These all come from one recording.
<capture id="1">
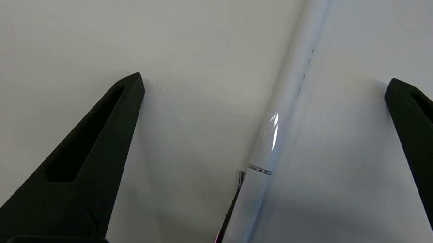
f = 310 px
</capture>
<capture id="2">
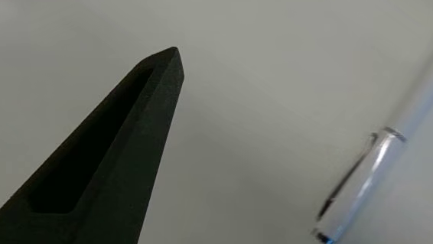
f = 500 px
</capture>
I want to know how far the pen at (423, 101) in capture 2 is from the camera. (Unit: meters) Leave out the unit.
0.192

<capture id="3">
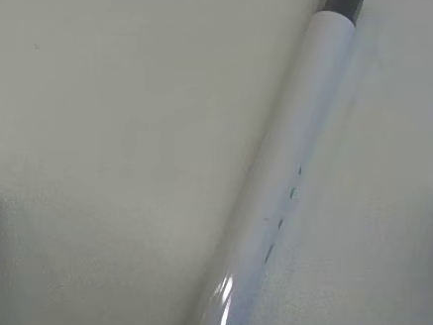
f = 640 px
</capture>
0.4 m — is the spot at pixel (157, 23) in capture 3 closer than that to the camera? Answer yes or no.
Yes.

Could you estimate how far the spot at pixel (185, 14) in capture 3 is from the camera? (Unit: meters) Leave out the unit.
0.144

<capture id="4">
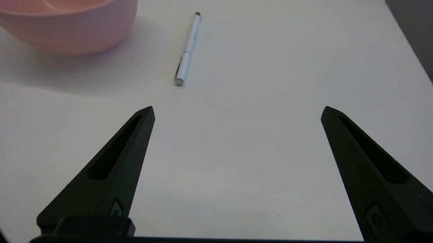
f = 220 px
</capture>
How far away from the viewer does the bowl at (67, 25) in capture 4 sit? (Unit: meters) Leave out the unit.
0.202

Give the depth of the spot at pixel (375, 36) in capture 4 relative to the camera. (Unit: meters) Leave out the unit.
0.357

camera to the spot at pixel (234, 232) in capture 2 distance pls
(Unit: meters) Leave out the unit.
0.197

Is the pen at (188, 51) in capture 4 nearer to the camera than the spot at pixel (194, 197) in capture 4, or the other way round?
spot at pixel (194, 197) in capture 4

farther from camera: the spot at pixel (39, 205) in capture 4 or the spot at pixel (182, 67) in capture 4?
spot at pixel (182, 67) in capture 4

